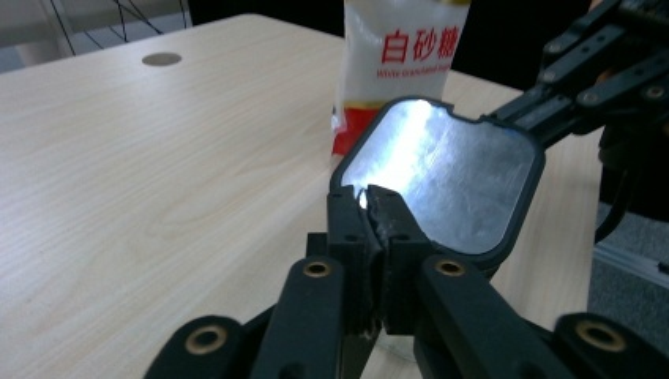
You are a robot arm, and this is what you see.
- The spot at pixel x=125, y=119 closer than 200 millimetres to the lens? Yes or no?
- No
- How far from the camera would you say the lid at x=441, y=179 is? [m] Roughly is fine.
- In camera coordinates, the lid at x=441, y=179 has a depth of 0.13 metres.
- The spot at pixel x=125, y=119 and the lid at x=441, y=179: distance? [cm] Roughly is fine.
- Taking depth into account, the spot at pixel x=125, y=119 and the lid at x=441, y=179 are 32 centimetres apart.
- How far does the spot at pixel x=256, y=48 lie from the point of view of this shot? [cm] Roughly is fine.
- The z-distance from the camera to the spot at pixel x=256, y=48 is 51 centimetres.
